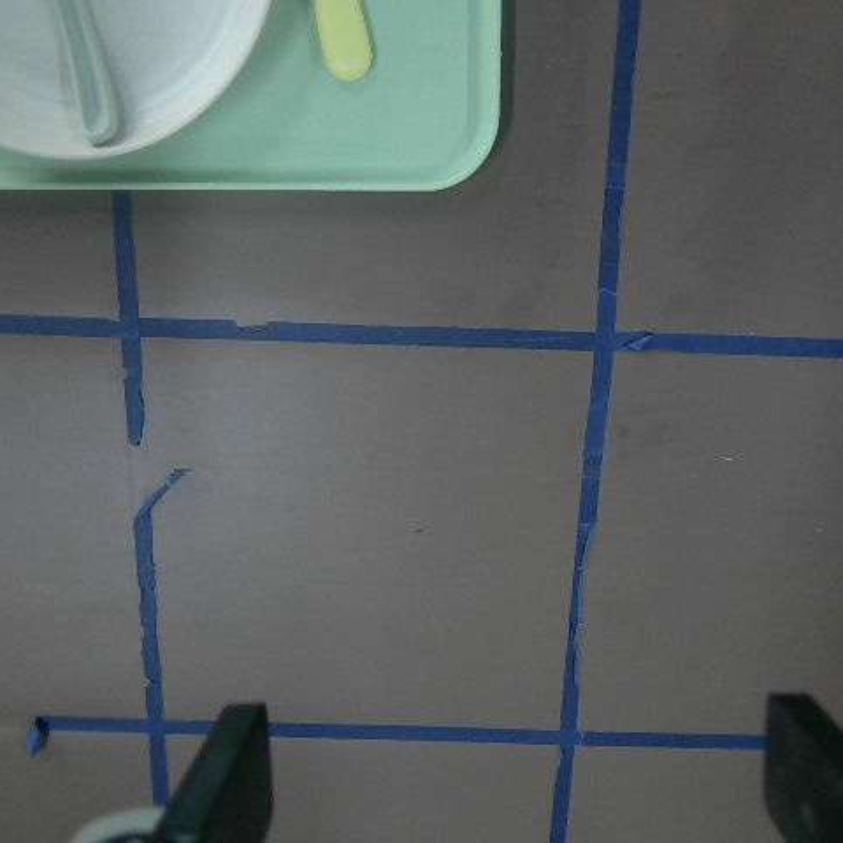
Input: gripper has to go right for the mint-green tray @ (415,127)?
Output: No
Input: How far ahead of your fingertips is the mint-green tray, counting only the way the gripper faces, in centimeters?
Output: About 24.9 cm
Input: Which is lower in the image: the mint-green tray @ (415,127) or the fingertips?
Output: The fingertips
